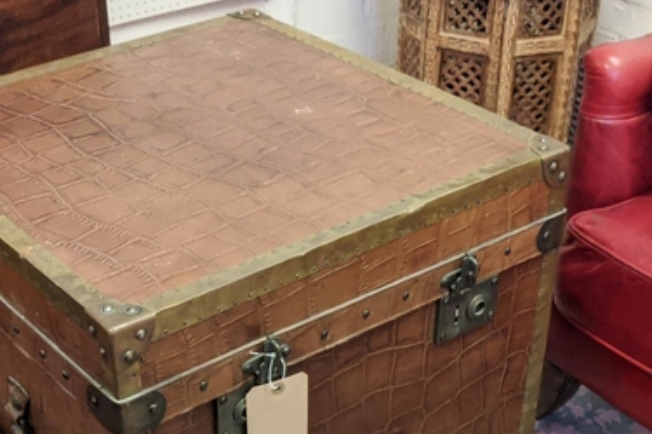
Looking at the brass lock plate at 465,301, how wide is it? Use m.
Roughly 0.06 m.
